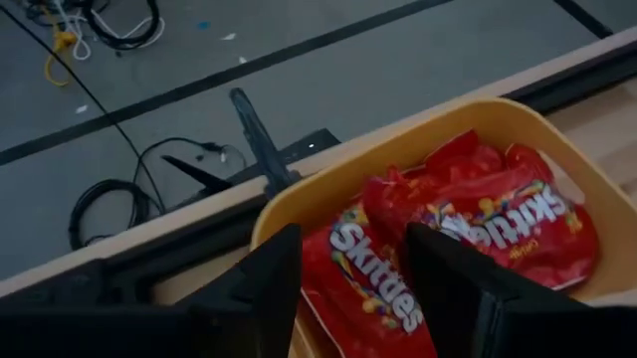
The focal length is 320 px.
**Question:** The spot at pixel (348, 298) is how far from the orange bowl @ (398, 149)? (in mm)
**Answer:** ~76 mm.

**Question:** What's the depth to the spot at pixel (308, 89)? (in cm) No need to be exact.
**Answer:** ~132 cm.

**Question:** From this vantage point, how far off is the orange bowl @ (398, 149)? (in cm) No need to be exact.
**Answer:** ~16 cm.

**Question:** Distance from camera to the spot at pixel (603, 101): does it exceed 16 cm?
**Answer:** Yes.

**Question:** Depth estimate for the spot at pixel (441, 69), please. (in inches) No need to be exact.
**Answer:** ~52 in.

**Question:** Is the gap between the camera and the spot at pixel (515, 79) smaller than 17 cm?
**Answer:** No.

